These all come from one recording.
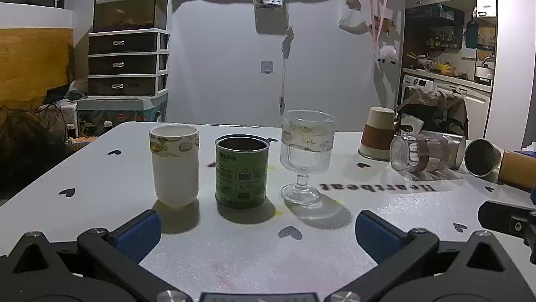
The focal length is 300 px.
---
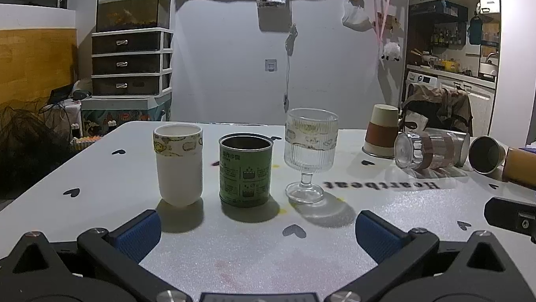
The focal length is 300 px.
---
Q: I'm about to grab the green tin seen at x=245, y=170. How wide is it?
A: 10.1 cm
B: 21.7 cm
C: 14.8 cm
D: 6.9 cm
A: D
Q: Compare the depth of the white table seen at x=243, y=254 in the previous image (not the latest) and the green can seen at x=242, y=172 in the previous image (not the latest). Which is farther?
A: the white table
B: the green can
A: B
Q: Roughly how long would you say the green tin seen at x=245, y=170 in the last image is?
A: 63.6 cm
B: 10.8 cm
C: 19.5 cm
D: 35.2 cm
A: B
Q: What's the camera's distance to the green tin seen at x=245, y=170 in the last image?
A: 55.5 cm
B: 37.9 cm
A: B
